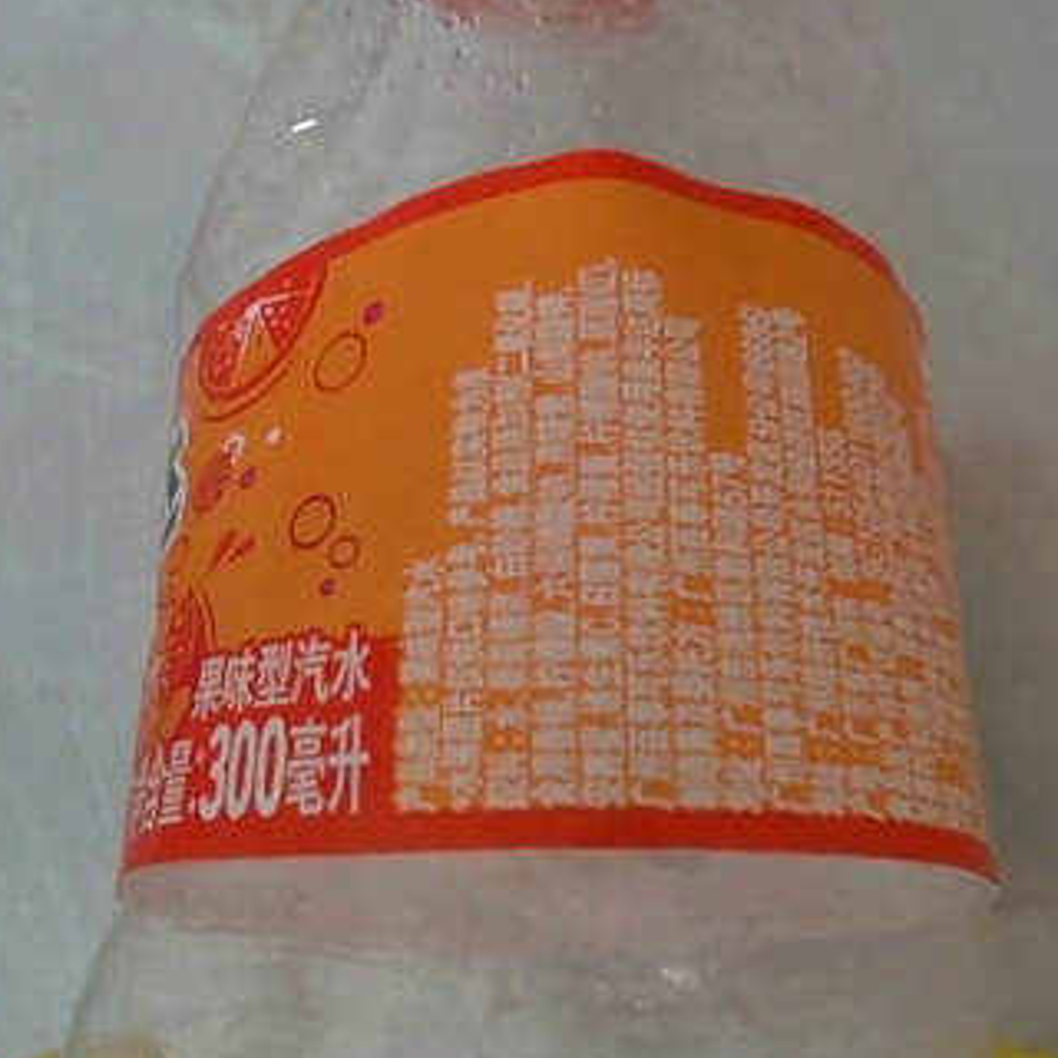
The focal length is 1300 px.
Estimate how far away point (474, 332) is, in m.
0.076
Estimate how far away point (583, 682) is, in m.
0.070
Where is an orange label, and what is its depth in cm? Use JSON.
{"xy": [567, 557], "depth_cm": 7.2}
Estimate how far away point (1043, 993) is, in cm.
10.0
